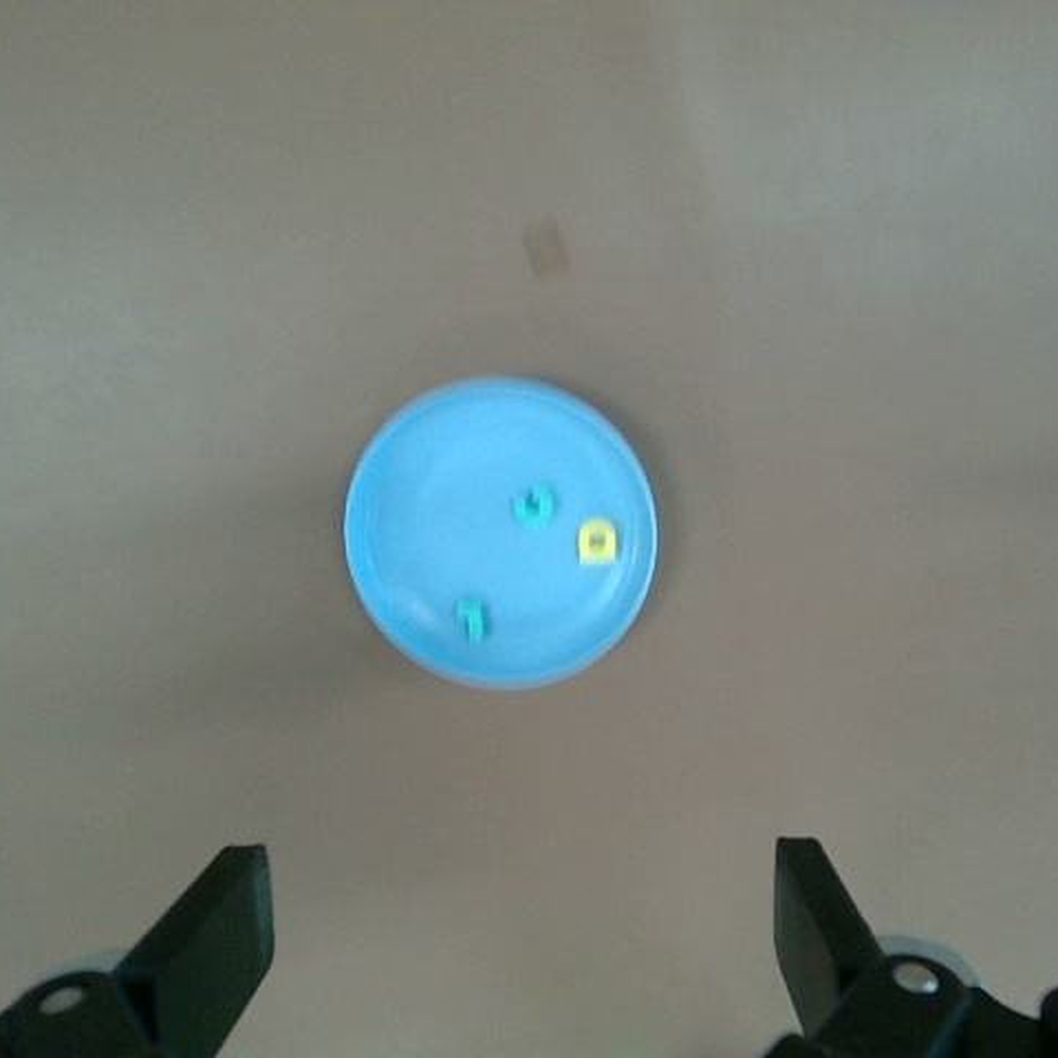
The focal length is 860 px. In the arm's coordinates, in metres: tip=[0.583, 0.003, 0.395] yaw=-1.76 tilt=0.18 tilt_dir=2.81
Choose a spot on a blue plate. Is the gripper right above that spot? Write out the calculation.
Blue plate: pixel (422, 474)
Spot straight below the gripper: (580, 474)
Error right in the image ≈ -0.102 m
Error up in the image ≈ 0.002 m
Image right, in the arm's axes = (cos(yaw), sin(yaw)) = (cos(-1.76), sin(-1.76)) = (-0.188, -0.982)
Image up, in the arm's axes = (-sin(yaw), cos(yaw)) = (0.982, -0.188)
Move = error right × image right + error up × image up = -0.102 × (-0.188, -0.982) + 0.002 × (0.982, -0.188) = (0.021, 0.100) m
Goal = tip + move = (0.583, 0.003) + (0.021, 0.100) = (0.604, 0.103) m
Distance to move = √(0.021² + 0.100²) = 0.102 m
Lined up (within 0.02 m)? 0.102 ≥ 0.02, so no
